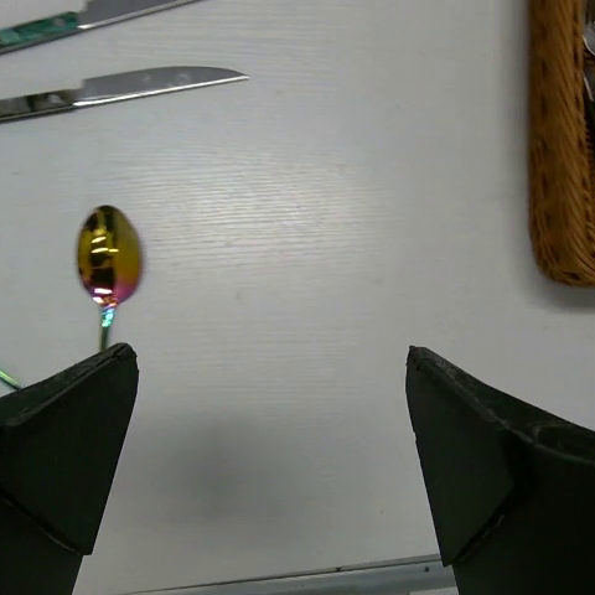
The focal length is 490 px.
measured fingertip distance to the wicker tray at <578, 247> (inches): 10.5
